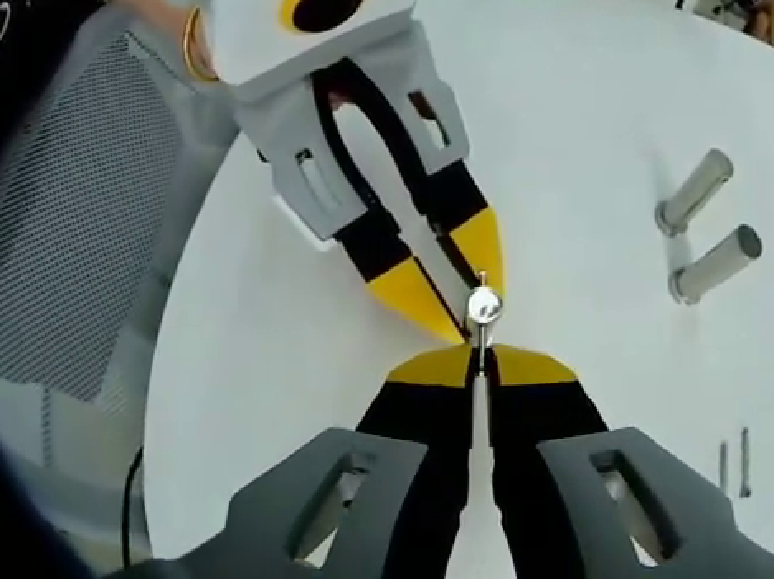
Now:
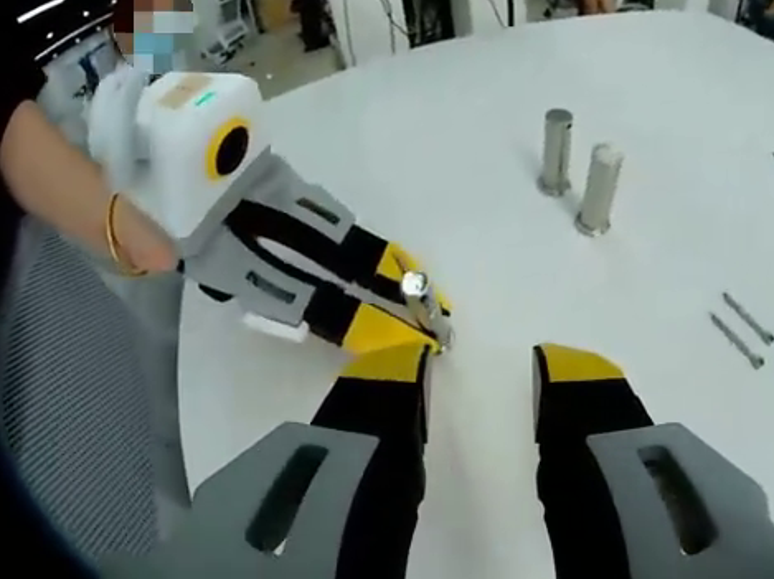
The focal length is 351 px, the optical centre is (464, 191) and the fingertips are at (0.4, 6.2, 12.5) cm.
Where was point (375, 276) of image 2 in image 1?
[448, 236]
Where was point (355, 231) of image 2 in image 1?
[458, 169]
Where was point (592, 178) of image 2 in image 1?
[719, 251]
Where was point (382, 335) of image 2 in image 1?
[419, 308]
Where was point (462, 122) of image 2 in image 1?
[610, 95]
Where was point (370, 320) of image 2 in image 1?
[411, 282]
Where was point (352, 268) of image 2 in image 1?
[429, 205]
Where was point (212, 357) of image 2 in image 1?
[238, 211]
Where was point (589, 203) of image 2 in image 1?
[699, 270]
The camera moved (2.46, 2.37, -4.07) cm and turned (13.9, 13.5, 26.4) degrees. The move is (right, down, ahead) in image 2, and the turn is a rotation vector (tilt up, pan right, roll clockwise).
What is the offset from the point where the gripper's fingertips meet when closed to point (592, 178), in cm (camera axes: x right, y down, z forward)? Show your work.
Match in image 1: (719, 251)
Lens distortion: too large to triangulate
Estimated depth ≈ 20.5 cm
Right of the camera ≈ 7.9 cm
Down from the camera ≈ -0.8 cm
Offset = (right, down, depth) - fingertips = (7.9, -0.8, 20.5) - (0.4, 6.2, 12.5) = (7.5, -7.0, 8.0) cm
Would closing now pinch that exact spot? no
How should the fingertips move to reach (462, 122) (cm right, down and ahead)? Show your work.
Match in image 1: (610, 95)
Lens distortion: too large to triangulate
Estimated depth ≈ 35.2 cm
Right of the camera = (x - centre x) * depth / focal length = (462 - 464) * 35.2 / 351 = -0.2 cm
Down from the camera = (y - centre y) * depth / focal length = (122 - 191) * 35.2 / 351 = -6.9 cm
Offset = (right, down, depth) - fingertips = (-0.2, -6.9, 35.2) - (0.4, 6.2, 12.5) = (-0.6, -13.1, 22.7) cm
Would closing now pinch that exact spot? no
